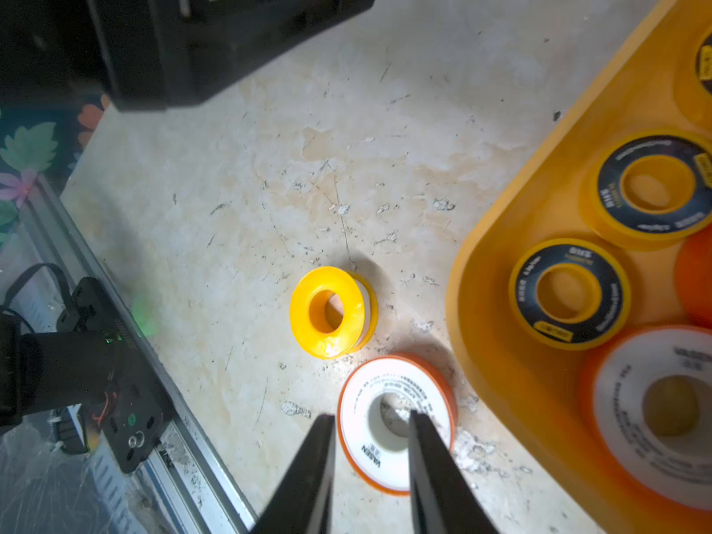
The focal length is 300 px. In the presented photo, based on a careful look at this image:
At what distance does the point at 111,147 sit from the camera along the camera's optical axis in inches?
14.89

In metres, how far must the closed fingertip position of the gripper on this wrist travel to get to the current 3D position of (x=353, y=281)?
0.106

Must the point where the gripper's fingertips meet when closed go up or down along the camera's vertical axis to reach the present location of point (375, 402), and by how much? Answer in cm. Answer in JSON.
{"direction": "down", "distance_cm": 2.9}

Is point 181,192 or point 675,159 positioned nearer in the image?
point 675,159

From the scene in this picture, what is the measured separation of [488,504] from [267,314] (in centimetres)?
19.1

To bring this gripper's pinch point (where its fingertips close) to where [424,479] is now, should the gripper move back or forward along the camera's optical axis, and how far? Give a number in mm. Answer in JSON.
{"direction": "back", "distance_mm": 34}

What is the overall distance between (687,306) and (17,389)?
426mm

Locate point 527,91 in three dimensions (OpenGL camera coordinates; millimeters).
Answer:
(111, 107, -192)

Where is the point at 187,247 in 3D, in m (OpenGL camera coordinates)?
(-0.167, 0.018, -0.298)

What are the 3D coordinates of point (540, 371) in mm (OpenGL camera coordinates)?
(99, -52, -161)

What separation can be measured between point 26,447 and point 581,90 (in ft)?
2.040

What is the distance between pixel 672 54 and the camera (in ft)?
0.457

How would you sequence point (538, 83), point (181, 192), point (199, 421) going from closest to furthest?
point (538, 83), point (199, 421), point (181, 192)

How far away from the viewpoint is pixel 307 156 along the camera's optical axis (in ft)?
0.837

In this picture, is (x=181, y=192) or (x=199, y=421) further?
(x=181, y=192)

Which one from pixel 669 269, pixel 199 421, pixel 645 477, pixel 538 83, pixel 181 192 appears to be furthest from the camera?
pixel 181 192

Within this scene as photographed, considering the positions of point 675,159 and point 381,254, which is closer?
point 675,159

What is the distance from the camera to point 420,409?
17.3 centimetres

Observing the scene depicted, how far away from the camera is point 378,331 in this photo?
0.211m

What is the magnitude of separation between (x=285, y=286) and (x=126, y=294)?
20.7cm

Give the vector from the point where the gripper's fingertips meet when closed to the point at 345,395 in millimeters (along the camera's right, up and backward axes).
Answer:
(-8, -26, -91)

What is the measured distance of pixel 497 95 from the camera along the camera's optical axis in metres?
0.199

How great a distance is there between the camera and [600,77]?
0.391ft

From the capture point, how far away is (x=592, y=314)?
14.3 cm

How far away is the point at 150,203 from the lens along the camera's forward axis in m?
0.331

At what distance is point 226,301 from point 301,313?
0.101 metres

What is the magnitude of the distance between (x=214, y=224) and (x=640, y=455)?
1.059 ft
